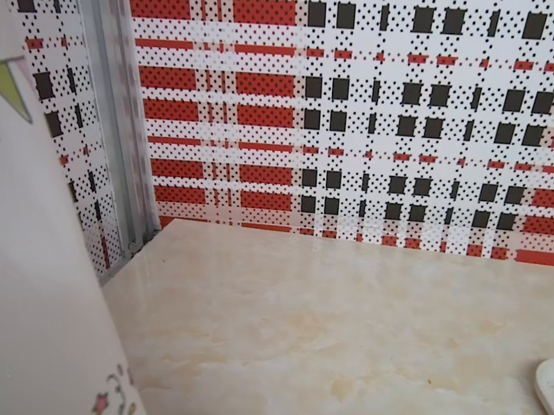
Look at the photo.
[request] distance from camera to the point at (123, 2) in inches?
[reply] 19 inches.
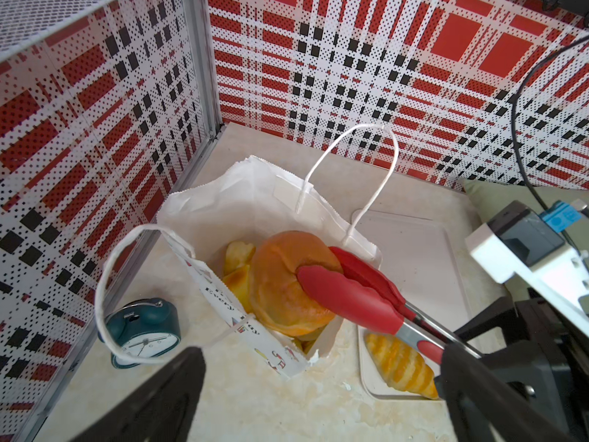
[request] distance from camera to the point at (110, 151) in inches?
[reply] 17 inches.
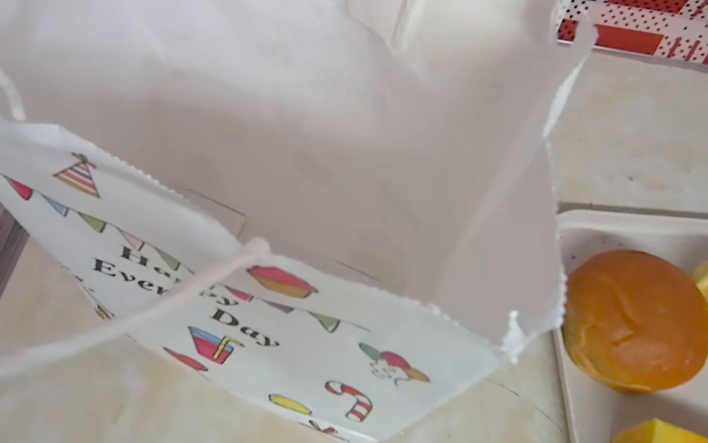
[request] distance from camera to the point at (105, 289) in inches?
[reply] 10 inches.
